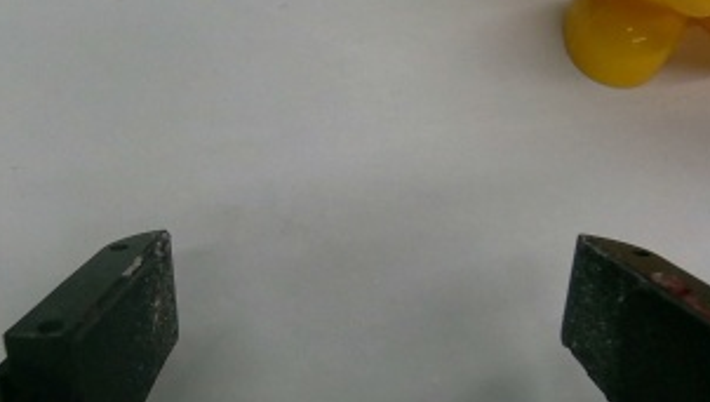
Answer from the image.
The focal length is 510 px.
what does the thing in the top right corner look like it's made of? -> Shiny plastic, by the look of it
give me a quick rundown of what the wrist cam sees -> Two dark, worn gripper fingers are open at the lower left and right, with nothing between them. The surface below is plain and pale. A glossy yellow rounded object is partly in view at the top right, cut off by the frame.
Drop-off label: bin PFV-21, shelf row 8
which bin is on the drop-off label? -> The label says bin PFV-21.
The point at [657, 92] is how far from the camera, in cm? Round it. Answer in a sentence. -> That's 16cm.
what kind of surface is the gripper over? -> A plain, pale grey-white surface
